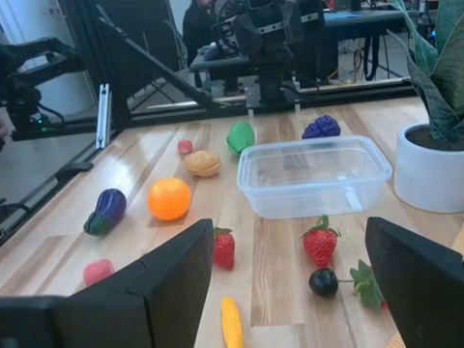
left/right + up/down from the gripper axis to the pink ball at (100, 270)
(in inches)
left 6.6in, then down 5.4in
Would a 3in advance of the TCP along its approach vector fall short of the pink ball at (100, 270)?
yes
